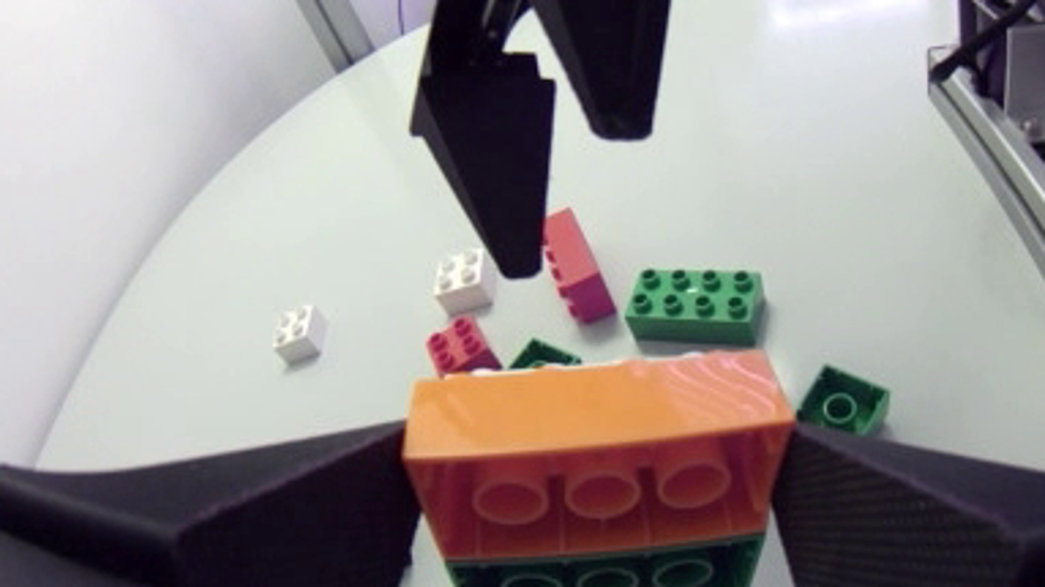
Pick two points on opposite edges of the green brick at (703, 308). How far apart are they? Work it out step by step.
Physical size ≈ 6.5 cm
Edge pixels: (628, 308), (762, 308)
Size in the image = 762 − 628 = 134 px
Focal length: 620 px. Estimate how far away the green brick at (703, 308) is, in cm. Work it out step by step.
Distance from the camera = focal length × physical size / size in the image = 620 × 6.5 / 134 = 30.1 cm
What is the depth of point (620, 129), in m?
0.113
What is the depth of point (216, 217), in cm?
64.2
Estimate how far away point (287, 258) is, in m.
0.503
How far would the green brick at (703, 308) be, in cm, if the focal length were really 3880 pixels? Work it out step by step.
Distance from the camera = focal length × physical size / size in the image = 3880 × 6.5 / 134 = 188.2 cm
